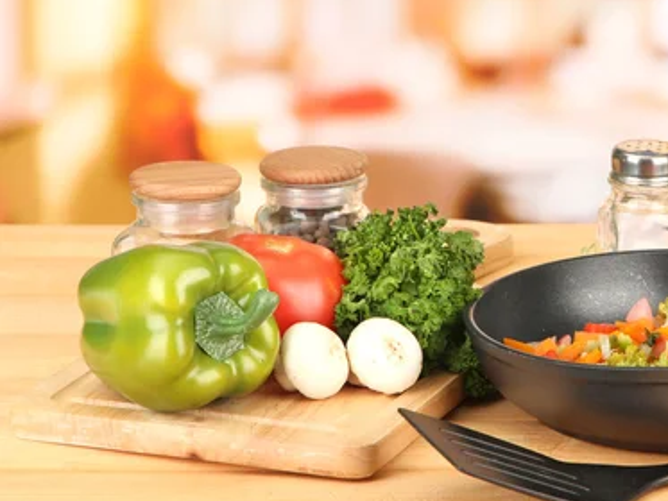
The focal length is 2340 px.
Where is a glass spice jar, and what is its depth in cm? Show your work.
Position in the image: (181, 204)
Edge pixels: (113, 240), (237, 190)
Span in the image = √((237 − 113)² + (240 − 190)²) = 134 px
Actual span ≈ 7.2 cm
Distance from the camera = focal length × actual span / span in the image = 2340 × 7.2 / 134 = 125.7 cm
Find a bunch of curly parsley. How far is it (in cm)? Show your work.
Position in the image: (414, 285)
Edge pixels: (366, 219), (493, 394)
Span in the image = √((493 − 366)² + (394 − 219)²) = 216 px
Actual span ≈ 11.2 cm
Distance from the camera = focal length × actual span / span in the image = 2340 × 11.2 / 216 = 121.3 cm
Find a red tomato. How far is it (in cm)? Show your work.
Position in the image: (298, 278)
Edge pixels: (255, 233), (334, 328)
Span in the image = √((334 − 255)² + (328 − 233)²) = 124 px
Actual span ≈ 6.4 cm
Distance from the camera = focal length × actual span / span in the image = 2340 × 6.4 / 124 = 120.8 cm
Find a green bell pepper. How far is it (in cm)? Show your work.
Position in the image: (179, 324)
Edge pixels: (83, 317), (278, 330)
Span in the image = √((278 − 83)² + (330 − 317)²) = 195 px
Actual span ≈ 9.4 cm
Distance from the camera = focal length × actual span / span in the image = 2340 × 9.4 / 195 = 112.8 cm
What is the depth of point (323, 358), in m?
1.156
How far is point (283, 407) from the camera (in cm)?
114.9
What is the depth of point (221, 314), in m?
1.135
